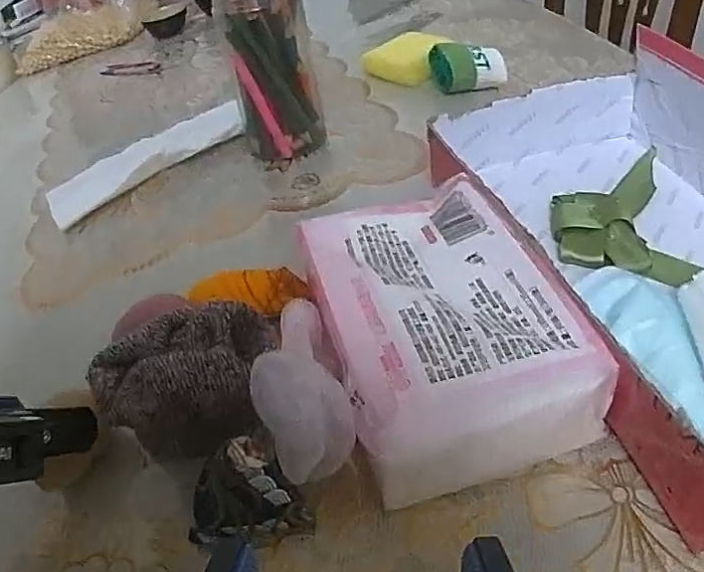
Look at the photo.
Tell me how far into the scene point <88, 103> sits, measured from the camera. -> 611 mm
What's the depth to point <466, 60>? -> 470 mm
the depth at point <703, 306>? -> 243 mm
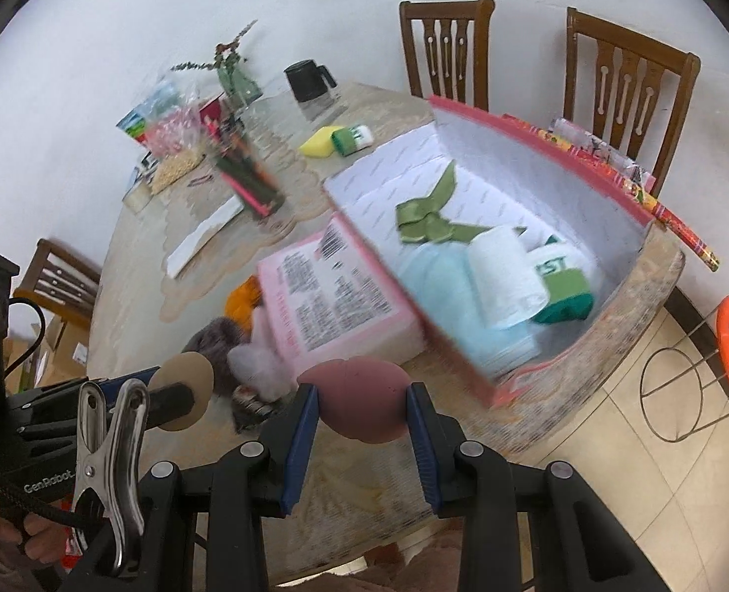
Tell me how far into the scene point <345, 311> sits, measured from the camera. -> 208 mm
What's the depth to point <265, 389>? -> 213 mm
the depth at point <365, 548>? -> 162 mm
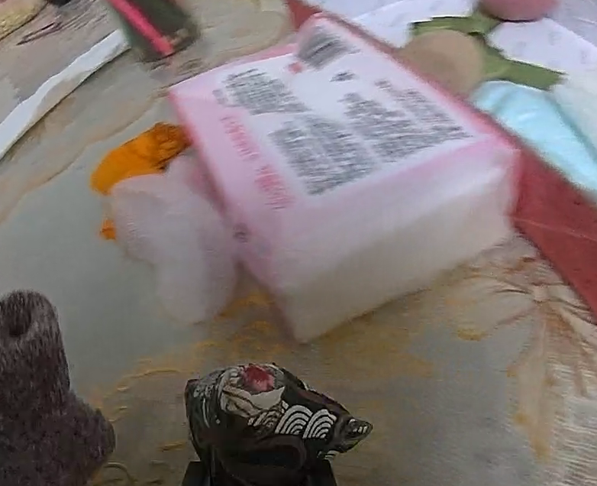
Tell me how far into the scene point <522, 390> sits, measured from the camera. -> 151 mm
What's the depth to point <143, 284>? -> 221 mm
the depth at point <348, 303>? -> 168 mm
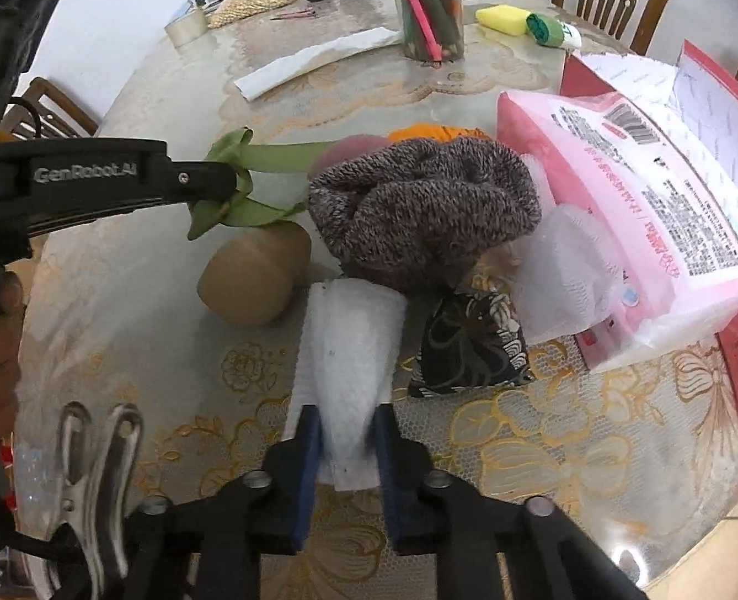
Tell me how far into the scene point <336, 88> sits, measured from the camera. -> 251 mm
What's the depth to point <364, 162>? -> 112 mm
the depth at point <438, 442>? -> 126 mm
